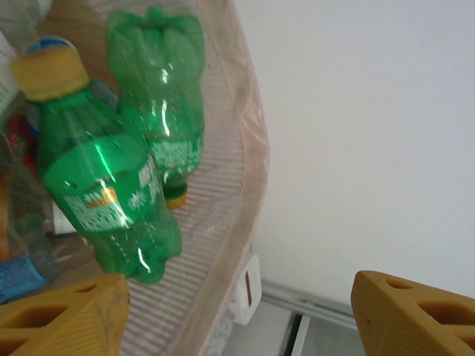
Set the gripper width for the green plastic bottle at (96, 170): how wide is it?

About 5.8 cm.

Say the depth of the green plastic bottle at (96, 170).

Maybe 15.1 cm.

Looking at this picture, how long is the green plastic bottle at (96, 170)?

Somewhere around 15.5 cm.

